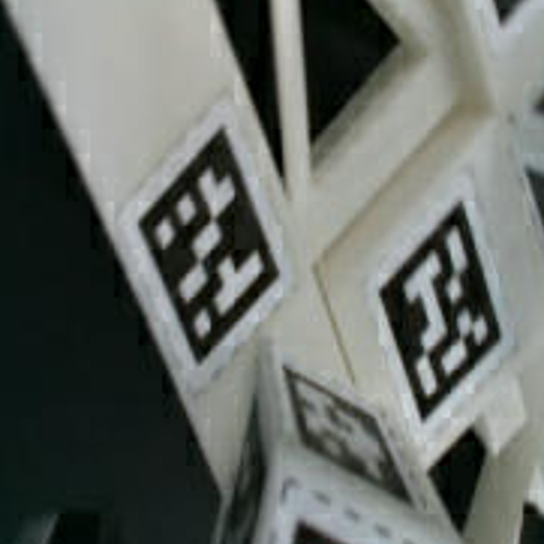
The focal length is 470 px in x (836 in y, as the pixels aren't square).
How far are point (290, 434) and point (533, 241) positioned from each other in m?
0.063

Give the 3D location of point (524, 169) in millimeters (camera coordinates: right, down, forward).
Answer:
(50, -11, 94)

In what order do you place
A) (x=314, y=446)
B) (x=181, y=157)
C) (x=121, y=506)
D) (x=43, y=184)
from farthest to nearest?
(x=121, y=506), (x=43, y=184), (x=181, y=157), (x=314, y=446)

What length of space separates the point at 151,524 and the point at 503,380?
0.155 metres

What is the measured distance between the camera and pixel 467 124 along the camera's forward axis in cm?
10.1

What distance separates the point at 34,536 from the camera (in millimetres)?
76

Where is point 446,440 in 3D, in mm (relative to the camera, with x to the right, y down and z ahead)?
(39, 21, 106)

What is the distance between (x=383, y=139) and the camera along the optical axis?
0.106 meters

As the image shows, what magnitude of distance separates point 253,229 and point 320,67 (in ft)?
0.329

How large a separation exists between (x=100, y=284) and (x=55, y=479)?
0.052 m

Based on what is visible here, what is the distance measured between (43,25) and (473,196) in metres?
0.086

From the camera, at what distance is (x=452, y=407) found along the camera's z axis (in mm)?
105

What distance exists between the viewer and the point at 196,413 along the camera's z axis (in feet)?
0.330

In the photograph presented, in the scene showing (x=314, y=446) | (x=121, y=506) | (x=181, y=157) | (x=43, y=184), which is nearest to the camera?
(x=314, y=446)

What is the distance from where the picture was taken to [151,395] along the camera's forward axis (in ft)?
0.658

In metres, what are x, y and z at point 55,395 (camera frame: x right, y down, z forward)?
(-0.088, 0.028, 0.197)

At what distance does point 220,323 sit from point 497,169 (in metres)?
0.060

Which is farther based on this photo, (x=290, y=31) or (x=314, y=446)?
(x=290, y=31)

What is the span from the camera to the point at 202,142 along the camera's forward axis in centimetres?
9.3

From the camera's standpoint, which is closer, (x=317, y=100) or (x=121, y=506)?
(x=317, y=100)

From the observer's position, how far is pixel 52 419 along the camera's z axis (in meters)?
0.198

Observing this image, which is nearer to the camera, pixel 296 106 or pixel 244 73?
pixel 296 106

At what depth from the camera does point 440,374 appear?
0.104 m
